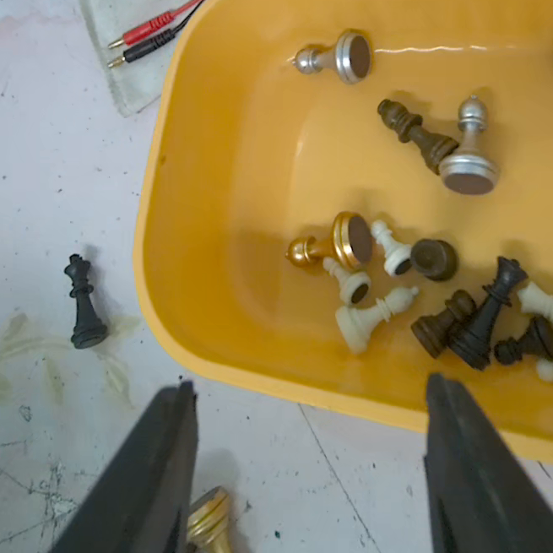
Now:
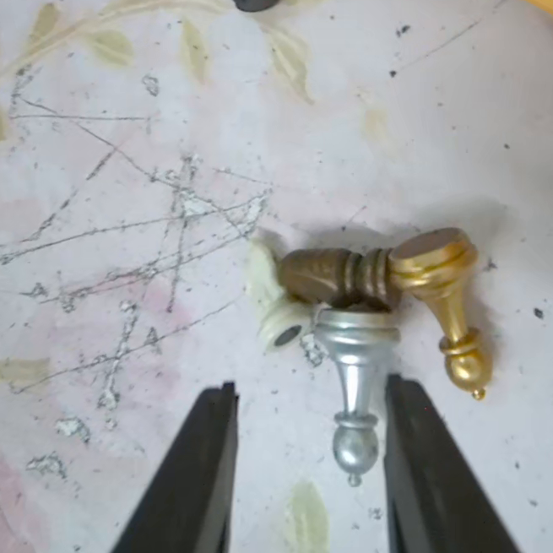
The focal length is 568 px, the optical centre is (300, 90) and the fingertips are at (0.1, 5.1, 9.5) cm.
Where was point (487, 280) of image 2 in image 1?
[246, 518]
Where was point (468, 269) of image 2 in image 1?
[229, 514]
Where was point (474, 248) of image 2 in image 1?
[227, 499]
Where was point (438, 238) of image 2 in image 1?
[206, 497]
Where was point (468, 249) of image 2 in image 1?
[221, 502]
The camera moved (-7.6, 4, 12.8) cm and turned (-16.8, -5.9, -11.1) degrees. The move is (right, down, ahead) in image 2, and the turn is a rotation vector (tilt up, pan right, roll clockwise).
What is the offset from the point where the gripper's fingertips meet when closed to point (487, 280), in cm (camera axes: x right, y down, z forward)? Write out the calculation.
Match in image 1: (246, 518)
Lens distortion: small
With the camera's turn undone = (246, 518) rotated by (16.8, 5.9, 11.1) degrees = (254, 288)
Shift in x = 254 - 487 = -233 px
Pixels from centre = 254 - 300 = -46 px
Depth = (focal length · move right - pixels from centre · move ahead) / shift = (568 · (-7.6) - (-46) · 12.8) / (-233) = (-4316.8 - (-588.8)) / (-233) = -3728 / (-233) = 16.0 cm
Right of the camera ≈ 5.3 cm
Down from the camera ≈ 5.0 cm
Offset = (right, down, depth) - fingertips = (5.3, 5.0, 16.0) - (0.1, 5.1, 9.5) = (5.2, -0.1, 6.5) cm
Between the fingers? no
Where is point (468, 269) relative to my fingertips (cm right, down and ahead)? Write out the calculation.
Match in image 1: (229, 514)
Lens distortion: small
With the camera's turn undone = (229, 514) rotated by (16.8, 5.9, 11.1) degrees = (241, 281)
Shift in x = 241 - 468 = -227 px
Pixels from centre = 241 - 300 = -59 px
Depth = (focal length · move right - pixels from centre · move ahead) / shift = (568 · (-7.6) - (-59) · 12.8) / (-227) = (-4316.8 - (-755.2)) / (-227) = -3561.6 / (-227) = 15.7 cm
Right of the camera ≈ 4.6 cm
Down from the camera ≈ 4.6 cm
Offset = (right, down, depth) - fingertips = (4.6, 4.6, 15.7) - (0.1, 5.1, 9.5) = (4.5, -0.5, 6.2) cm
Between the fingers? no
